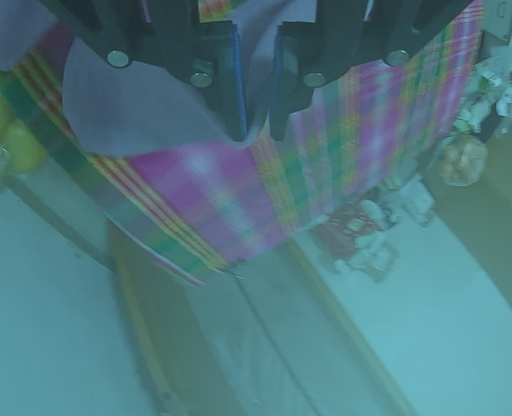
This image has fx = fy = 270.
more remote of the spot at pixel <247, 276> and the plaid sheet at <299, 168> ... spot at pixel <247, 276>
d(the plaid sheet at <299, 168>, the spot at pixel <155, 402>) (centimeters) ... 116.4
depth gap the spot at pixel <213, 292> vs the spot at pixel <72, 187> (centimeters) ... 97.1
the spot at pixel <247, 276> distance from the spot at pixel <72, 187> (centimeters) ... 134.4
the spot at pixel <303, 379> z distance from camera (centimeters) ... 144.8
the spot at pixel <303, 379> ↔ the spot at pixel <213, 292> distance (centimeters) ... 89.2
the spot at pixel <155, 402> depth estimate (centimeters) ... 89.7
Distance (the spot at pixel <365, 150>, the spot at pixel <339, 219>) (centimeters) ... 105.8
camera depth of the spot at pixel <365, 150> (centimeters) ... 43.7
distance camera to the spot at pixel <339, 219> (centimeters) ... 144.7
